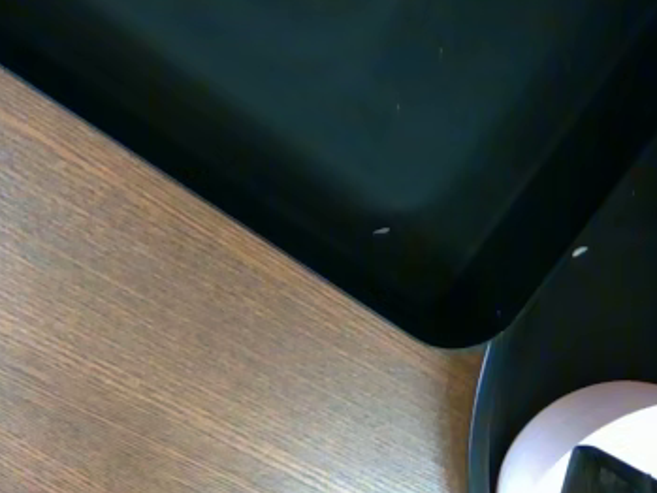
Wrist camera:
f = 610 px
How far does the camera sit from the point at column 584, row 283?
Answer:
The point at column 584, row 283 lies at roughly 10.3 inches from the camera.
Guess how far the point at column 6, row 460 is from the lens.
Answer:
The distance from the camera to the point at column 6, row 460 is 9.7 inches.
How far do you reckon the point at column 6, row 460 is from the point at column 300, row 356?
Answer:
The estimated distance from the point at column 300, row 356 to the point at column 6, row 460 is 5.3 inches.
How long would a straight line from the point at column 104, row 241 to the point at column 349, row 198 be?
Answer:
From the point at column 104, row 241 to the point at column 349, row 198 it is 3.9 inches.
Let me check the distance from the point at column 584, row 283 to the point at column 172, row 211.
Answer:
Going straight from the point at column 584, row 283 to the point at column 172, row 211 covers 6.7 inches.
